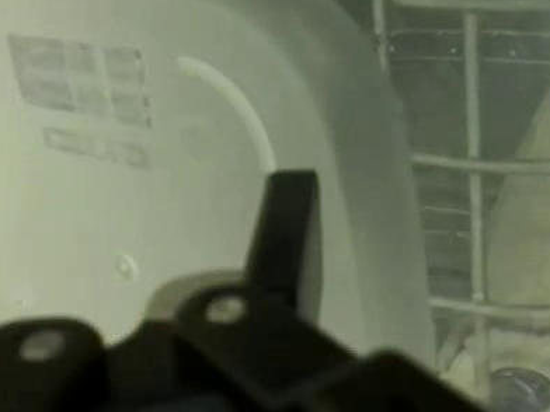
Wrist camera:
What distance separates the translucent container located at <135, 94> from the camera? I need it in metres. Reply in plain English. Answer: The translucent container located at <135, 94> is at a depth of 0.201 metres.
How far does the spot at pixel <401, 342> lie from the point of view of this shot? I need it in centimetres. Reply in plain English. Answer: Seen from the camera, the spot at pixel <401, 342> lies at a depth of 19.4 centimetres.
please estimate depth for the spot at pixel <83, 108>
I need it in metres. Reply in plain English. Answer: The spot at pixel <83, 108> lies at roughly 0.212 metres from the camera.
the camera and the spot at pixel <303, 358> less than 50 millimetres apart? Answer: No
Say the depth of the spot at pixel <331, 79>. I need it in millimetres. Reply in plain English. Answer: The spot at pixel <331, 79> lies at roughly 175 millimetres from the camera.
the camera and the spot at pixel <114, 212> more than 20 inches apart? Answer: No
